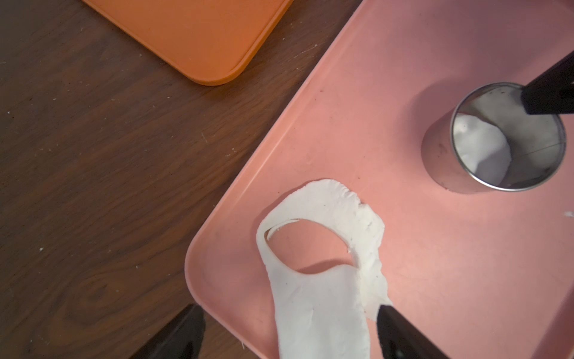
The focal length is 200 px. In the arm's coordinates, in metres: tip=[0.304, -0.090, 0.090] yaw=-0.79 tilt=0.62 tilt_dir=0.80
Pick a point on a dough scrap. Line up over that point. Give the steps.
Dough scrap: at (320, 248)
Where the gripper would land: (288, 263)
Offset right in the picture: about 0.025 m
Offset up in the picture: about 0.010 m
Picture right, in the arm's axes = (cos(yaw), sin(yaw)) = (cos(-0.79), sin(-0.79)) = (0.704, -0.710)
Picture up, in the arm's axes = (-sin(yaw), cos(yaw)) = (0.710, 0.704)
Move = offset right * picture right + offset up * picture up = 0.025 * (0.704, -0.710) + 0.010 * (0.710, 0.704) = (0.025, -0.011) m
New position = tip + move = (0.304, -0.090) + (0.025, -0.011) = (0.329, -0.101) m
Distance to move = sqrt(0.025^2 + (-0.011)^2) = 0.027 m
Lined up before moving (within 0.02 m)? 0.027 >= 0.02, so no
